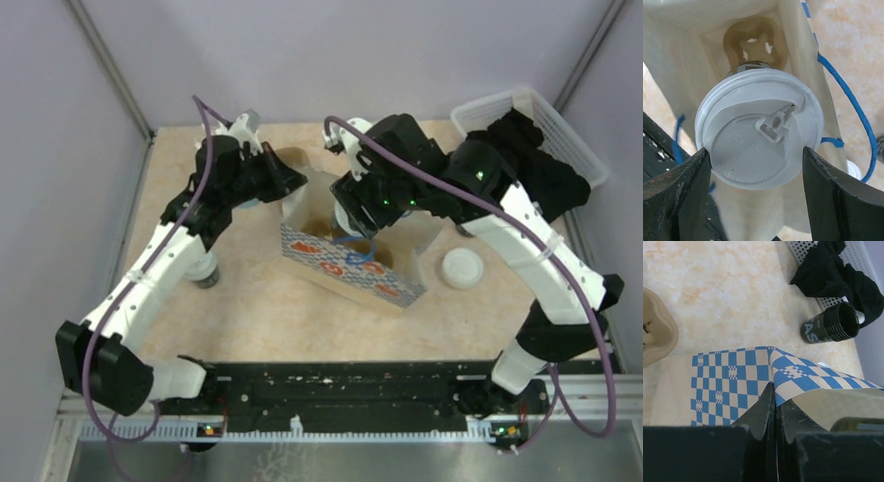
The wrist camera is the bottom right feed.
Which is closest to the camera between pixel [750, 342] and pixel [792, 316]? Tell me briefly.
Pixel [750, 342] is in front.
Does the camera see pixel [771, 272] from a shorter distance than pixel [702, 442]?
nope
Along the viewing direction, how far away is pixel [710, 348] (centimeters)? Tell me briefly.
Looks like 42.8 cm.
What's the range from the camera to pixel [770, 273] (centimeters)? Tell me briefly.
55.7 cm or so.
Find the distance between pixel [753, 277] and the camera. (Unit: centimeters) Tell me briefly.
About 51.9 cm from the camera.
